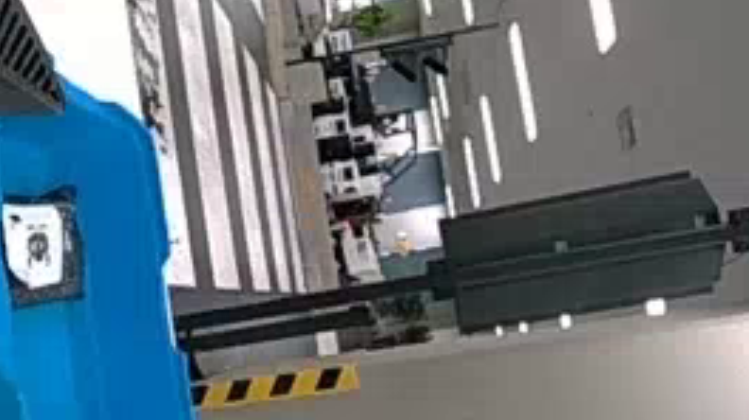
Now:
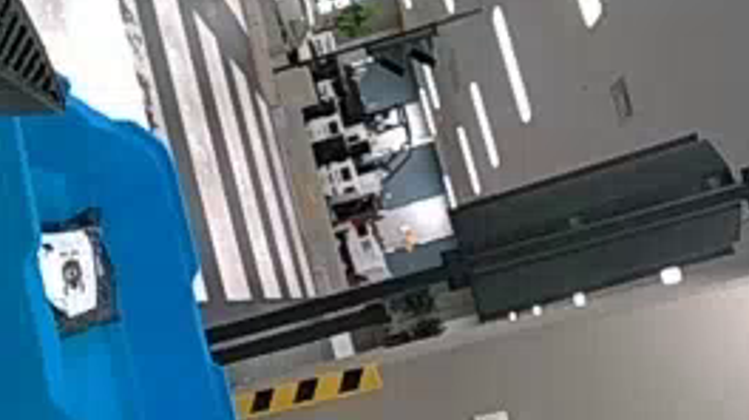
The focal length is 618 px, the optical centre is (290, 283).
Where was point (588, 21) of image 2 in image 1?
[602, 47]
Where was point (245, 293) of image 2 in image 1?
[234, 282]
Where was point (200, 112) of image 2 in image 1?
[207, 94]
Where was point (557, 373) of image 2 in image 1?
[532, 392]
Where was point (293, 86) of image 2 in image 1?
[304, 81]
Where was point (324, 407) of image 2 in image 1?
[299, 402]
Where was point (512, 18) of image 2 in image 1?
[528, 36]
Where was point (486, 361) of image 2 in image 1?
[463, 374]
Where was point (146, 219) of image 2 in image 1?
[122, 201]
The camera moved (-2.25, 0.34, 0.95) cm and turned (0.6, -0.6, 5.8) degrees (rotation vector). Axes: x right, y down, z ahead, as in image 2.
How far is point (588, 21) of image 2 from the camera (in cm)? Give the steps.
Match in image 1: (602, 47)
Lens distortion: small
Without the rotation = (602, 47) rotated by (-0.6, 0.6, -5.8) degrees = (584, 23)
Disparity in x = 584 − 588 = -4 px, too small to triangulate
Estimated depth ≈ 438.9 cm
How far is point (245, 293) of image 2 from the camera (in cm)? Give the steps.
Match in image 1: (234, 282)
Lens distortion: small
Without the rotation = (234, 282) rotated by (-0.6, 0.6, -5.8) degrees = (241, 294)
Disparity in x = 241 − 245 = -4 px, too small to triangulate
Estimated depth ≈ 399.5 cm
